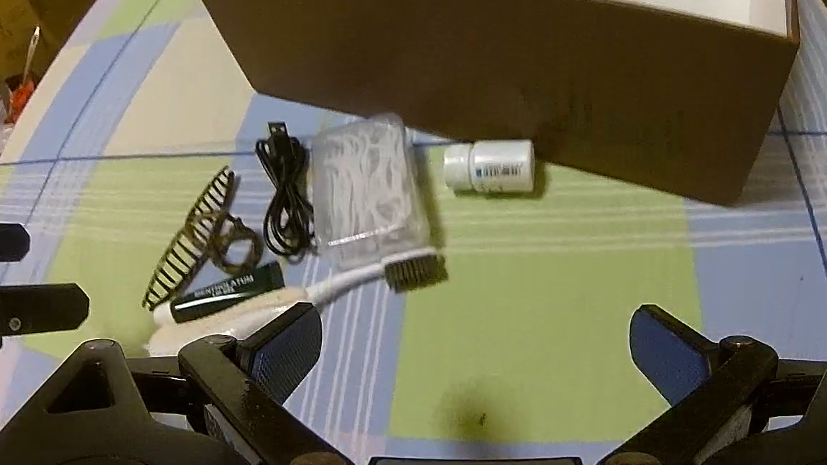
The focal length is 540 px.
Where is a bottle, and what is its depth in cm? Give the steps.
Location: (494, 167)
Endpoints: (443, 166), (534, 166)
Span in pixels = 534 − 443 = 91 px
Actual span ≈ 4.9 cm
Distance = focal length × actual span ÷ span in pixels = 540 × 4.9 ÷ 91 = 29.1 cm
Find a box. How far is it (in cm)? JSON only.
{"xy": [646, 53], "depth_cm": 21.0}
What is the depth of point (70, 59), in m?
0.48
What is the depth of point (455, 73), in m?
0.27
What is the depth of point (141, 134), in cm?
37.8
